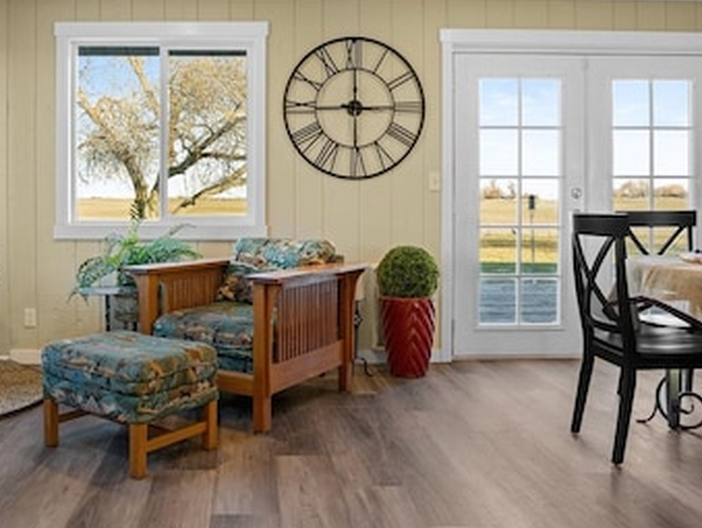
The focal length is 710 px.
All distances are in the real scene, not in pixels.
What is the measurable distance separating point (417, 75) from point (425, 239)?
3.46 feet

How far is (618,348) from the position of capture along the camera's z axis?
9.97ft

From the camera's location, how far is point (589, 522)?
2458 millimetres

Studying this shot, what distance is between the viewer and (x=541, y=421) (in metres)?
3.53

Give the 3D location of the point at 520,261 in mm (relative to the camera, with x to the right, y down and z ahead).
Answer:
(1076, -26, 4762)

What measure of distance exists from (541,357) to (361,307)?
1.24 meters

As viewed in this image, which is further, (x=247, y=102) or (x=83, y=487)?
(x=247, y=102)

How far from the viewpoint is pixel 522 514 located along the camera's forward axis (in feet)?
8.19

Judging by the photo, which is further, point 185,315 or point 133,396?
point 185,315

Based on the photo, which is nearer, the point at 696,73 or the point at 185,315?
the point at 185,315

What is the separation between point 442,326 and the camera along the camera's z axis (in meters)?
4.74

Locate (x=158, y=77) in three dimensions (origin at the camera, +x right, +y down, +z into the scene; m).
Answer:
(-1.25, -1.20, 4.39)

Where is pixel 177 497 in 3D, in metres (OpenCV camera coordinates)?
(-0.61, 0.81, 2.47)

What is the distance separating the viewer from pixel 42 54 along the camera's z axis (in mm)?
4231

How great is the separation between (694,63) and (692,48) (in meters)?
0.10

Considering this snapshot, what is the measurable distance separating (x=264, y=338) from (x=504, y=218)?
214 centimetres

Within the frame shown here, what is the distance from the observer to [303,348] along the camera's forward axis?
11.7ft

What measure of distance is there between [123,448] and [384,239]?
7.36 ft

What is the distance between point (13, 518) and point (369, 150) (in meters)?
3.03

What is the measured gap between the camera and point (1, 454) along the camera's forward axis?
281 cm

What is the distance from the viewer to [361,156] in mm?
4552

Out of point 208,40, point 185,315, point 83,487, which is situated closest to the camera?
point 83,487

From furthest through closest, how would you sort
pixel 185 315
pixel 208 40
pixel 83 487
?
pixel 208 40 → pixel 185 315 → pixel 83 487
